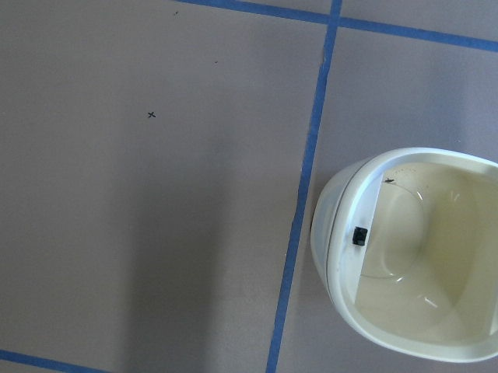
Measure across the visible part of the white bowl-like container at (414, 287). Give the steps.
True span ≈ 12.9 cm
Opposite edges: (404, 148), (404, 352)
Apparent span = 352 - 148 = 204 px
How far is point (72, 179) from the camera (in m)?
0.371
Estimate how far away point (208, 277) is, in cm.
36.8
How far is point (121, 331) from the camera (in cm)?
37.1
